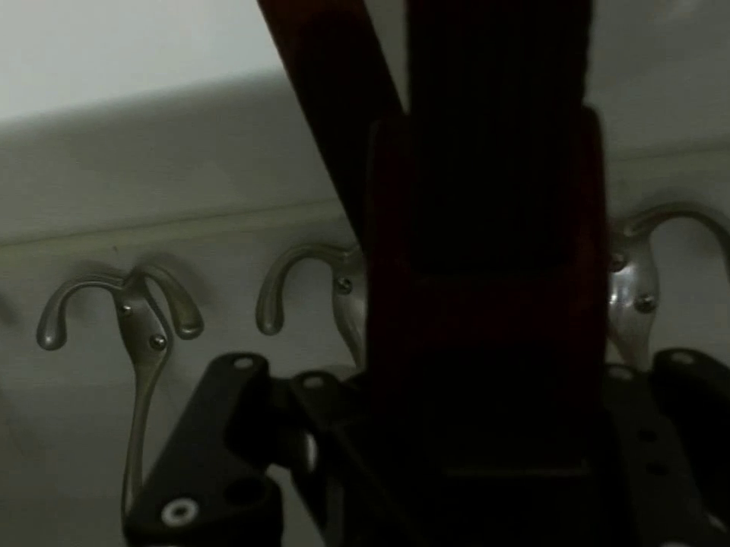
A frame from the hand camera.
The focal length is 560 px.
more distant of pixel (604, 52) / pixel (190, 231):
Pixel (190, 231).
farther object (pixel (593, 39) | pixel (99, 315)):
Pixel (99, 315).
pixel (687, 83) depth:
19.0 cm.
line length pixel (604, 52) to pixel (271, 100):
11.6 cm.
pixel (699, 114) depth estimate:
19.3 cm.
